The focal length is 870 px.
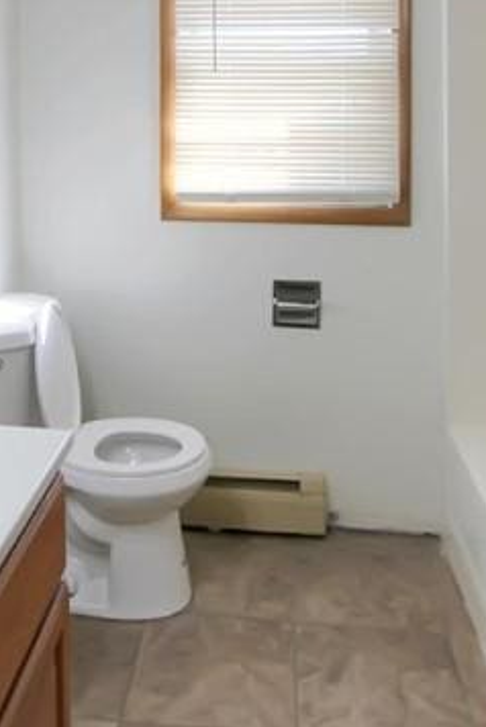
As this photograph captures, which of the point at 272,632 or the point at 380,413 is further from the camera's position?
the point at 380,413

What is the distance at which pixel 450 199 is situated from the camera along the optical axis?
277 centimetres

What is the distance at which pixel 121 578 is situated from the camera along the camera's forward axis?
2497mm

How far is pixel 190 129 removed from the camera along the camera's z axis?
9.32ft

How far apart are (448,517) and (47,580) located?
1.94 m

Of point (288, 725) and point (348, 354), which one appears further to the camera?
point (348, 354)

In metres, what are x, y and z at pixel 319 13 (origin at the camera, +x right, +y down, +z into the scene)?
(0.25, -1.13, 2.74)

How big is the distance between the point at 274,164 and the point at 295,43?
394mm

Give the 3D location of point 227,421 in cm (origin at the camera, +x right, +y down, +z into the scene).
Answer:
(-6, 19, 303)

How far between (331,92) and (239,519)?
1.44 meters

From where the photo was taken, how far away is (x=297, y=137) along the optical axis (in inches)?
111

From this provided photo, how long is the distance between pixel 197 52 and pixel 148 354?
1028 mm

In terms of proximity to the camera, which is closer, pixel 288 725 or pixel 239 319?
pixel 288 725

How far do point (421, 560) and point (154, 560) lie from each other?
0.91 meters

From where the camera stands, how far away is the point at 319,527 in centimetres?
298

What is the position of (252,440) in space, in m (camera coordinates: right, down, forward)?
(0.03, 0.25, 3.03)

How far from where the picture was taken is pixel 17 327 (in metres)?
2.38

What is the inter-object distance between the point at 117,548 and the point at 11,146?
1.32 meters

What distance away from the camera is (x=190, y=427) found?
287 cm

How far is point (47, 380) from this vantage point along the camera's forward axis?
8.10 ft

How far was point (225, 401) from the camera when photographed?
3.01 m
